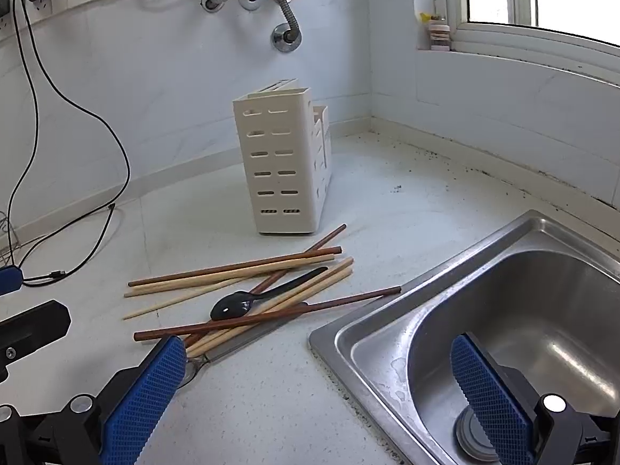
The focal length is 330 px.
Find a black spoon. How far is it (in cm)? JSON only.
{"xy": [235, 304], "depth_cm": 28.5}
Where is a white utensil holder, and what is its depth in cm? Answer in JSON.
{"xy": [286, 147], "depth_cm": 33.2}
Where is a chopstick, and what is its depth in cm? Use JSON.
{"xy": [330, 251], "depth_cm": 34.3}
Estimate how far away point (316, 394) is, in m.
0.219
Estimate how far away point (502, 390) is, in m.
0.073
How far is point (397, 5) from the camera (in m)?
0.544
